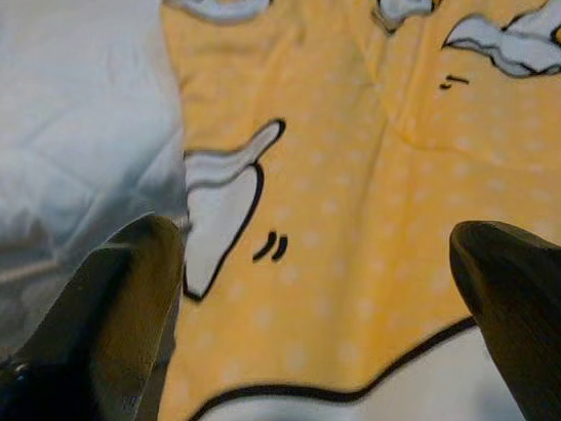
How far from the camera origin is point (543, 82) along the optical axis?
0.305 metres

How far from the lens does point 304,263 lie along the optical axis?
0.233 m

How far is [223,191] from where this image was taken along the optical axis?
0.989 feet

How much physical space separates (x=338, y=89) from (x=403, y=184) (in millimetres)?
120

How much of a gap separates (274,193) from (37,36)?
485mm

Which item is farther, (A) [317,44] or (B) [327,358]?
(A) [317,44]

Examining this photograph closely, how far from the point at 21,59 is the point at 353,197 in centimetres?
48.2

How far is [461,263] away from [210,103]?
13.05 inches

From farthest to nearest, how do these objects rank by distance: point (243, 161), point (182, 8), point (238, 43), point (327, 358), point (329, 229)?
1. point (182, 8)
2. point (238, 43)
3. point (243, 161)
4. point (329, 229)
5. point (327, 358)

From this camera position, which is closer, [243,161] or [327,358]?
[327,358]

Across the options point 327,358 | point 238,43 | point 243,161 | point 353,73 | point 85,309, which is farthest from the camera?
point 238,43

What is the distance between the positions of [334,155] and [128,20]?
42.7 cm

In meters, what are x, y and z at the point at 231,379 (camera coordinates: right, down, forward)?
(-0.024, 0.081, 0.202)

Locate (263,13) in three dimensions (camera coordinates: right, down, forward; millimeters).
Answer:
(-19, -218, 452)

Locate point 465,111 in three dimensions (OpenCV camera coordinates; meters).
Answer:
(0.133, -0.071, 0.293)

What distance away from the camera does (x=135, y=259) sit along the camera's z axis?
0.253 feet

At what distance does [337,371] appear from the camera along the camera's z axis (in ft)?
0.649

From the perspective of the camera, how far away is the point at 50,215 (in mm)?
376

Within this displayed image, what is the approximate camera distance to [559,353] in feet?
0.223

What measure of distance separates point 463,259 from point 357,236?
0.146 meters

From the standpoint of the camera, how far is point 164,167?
38.7 cm

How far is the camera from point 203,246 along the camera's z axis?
0.269 metres

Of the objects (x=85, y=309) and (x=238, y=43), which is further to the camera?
(x=238, y=43)
